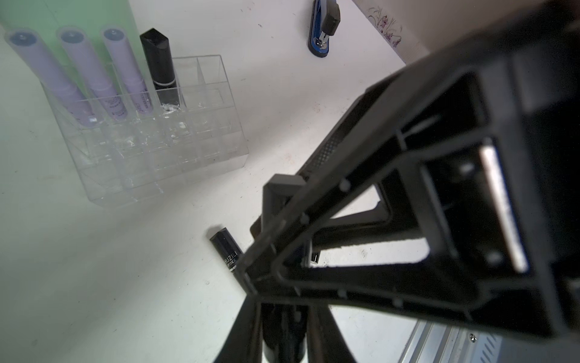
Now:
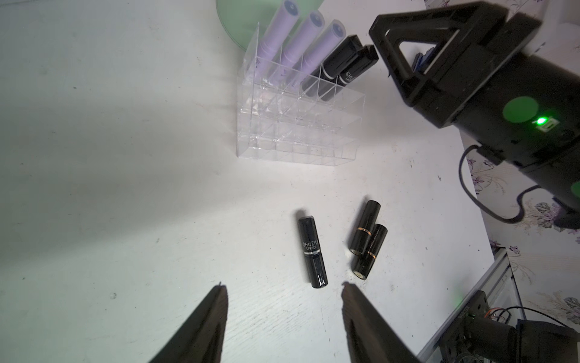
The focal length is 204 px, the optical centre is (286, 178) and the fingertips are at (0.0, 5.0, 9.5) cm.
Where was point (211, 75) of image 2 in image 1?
[55, 140]
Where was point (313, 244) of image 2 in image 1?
[231, 258]
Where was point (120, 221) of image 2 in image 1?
out of view
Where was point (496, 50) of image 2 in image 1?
out of view
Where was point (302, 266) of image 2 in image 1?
[235, 283]
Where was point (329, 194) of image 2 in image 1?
[247, 194]
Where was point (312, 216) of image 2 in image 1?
[225, 228]
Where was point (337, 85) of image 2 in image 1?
[178, 86]
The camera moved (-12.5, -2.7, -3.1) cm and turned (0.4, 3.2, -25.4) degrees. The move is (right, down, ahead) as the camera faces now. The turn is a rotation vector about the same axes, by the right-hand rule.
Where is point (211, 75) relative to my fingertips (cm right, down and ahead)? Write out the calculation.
In image 1: (55, 140)
Lens distortion: small
Corrected for the turn = (55, 140) rotated by (-0.4, -3.2, 25.4) degrees = (70, 35)
Parallax in x = 70 - 211 = -141 px
Pixels from centre = 70 - 286 = -216 px
Depth = (focal length * move right - pixels from centre * move ahead) / parallax = (204 * (-12.5) - (-216) * (-3.1)) / (-141) = (-2550 - 669.6) / (-141) = -3219.6 / (-141) = 22.8 cm
Right of the camera ≈ -8.4 cm
Down from the camera ≈ -10.8 cm
Offset = (right, down, depth) - fingertips = (-8.4, -10.8, 22.8) - (0.0, 5.0, 9.5) = (-8.4, -15.8, 13.3) cm
Would closing now pinch that exact spot? no
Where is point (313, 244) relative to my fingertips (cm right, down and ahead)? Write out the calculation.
In image 1: (231, 258)
Lens distortion: small
Corrected for the turn = (231, 258) rotated by (-0.4, -3.2, 25.4) degrees = (189, 227)
Parallax in x = 189 - 313 = -124 px
Pixels from centre = 189 - 286 = -97 px
Depth = (focal length * move right - pixels from centre * move ahead) / parallax = (204 * (-12.5) - (-97) * (-3.1)) / (-124) = (-2550 - 300.7) / (-124) = -2850.7 / (-124) = 23.0 cm
Right of the camera ≈ 3.0 cm
Down from the camera ≈ 6.9 cm
Offset = (right, down, depth) - fingertips = (3.0, 6.9, 23.0) - (0.0, 5.0, 9.5) = (3.0, 1.9, 13.5) cm
Would closing now pinch that exact spot? no
